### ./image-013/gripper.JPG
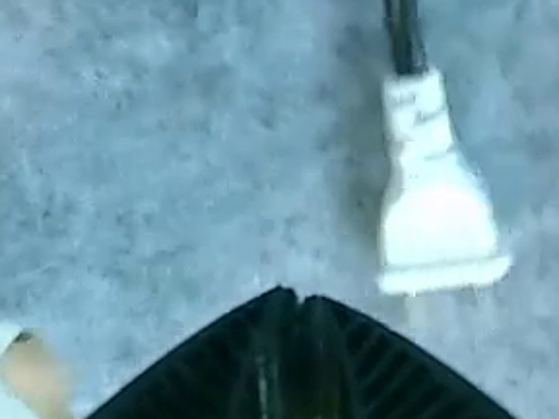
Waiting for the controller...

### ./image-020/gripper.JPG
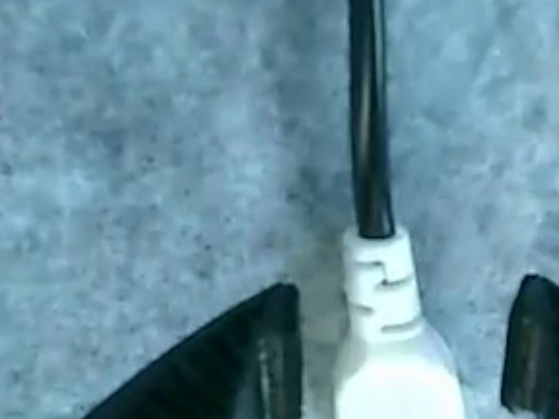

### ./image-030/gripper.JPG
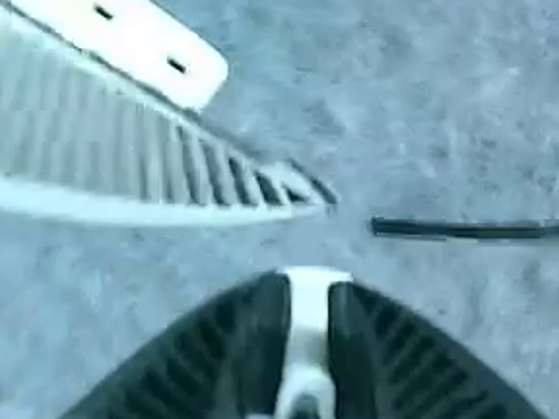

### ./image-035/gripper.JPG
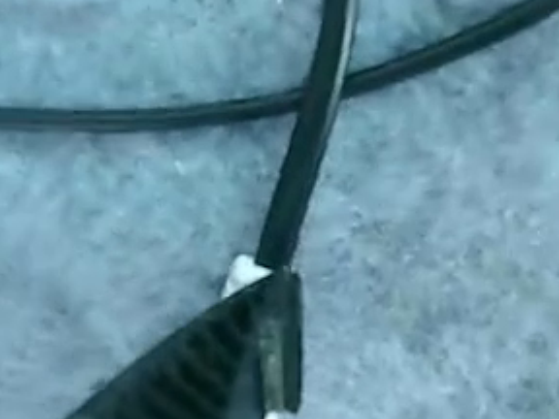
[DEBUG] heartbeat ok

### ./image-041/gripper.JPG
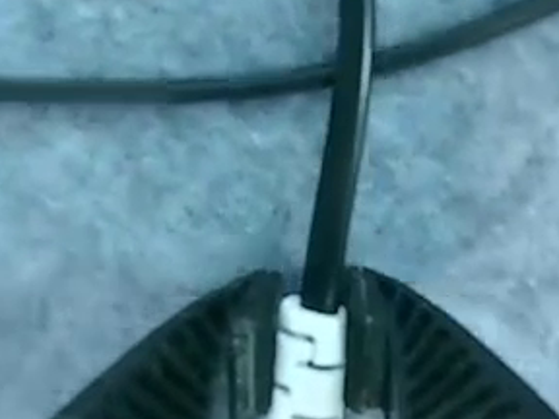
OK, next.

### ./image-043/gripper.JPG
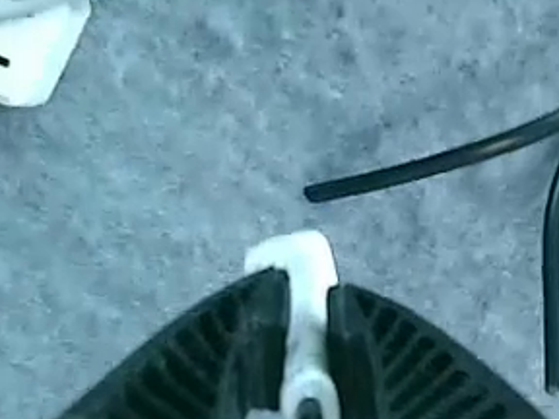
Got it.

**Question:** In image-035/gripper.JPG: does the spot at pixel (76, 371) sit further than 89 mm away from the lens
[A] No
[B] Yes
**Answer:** B

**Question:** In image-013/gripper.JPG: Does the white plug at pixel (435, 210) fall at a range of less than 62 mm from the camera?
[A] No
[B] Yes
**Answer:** A

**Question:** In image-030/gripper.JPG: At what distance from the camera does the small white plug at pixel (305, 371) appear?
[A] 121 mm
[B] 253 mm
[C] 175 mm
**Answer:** A

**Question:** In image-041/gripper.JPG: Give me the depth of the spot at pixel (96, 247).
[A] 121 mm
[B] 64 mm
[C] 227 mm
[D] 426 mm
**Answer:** A

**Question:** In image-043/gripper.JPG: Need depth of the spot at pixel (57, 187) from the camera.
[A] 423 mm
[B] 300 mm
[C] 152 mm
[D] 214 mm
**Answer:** D

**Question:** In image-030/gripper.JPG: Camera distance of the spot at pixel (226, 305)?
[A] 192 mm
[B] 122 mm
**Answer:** B

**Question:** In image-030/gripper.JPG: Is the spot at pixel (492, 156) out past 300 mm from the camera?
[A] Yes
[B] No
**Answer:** B

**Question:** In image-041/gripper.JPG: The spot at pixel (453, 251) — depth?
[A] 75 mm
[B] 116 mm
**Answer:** B

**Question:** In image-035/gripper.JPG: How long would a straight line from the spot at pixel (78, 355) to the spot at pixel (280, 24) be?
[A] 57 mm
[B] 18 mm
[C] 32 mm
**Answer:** A

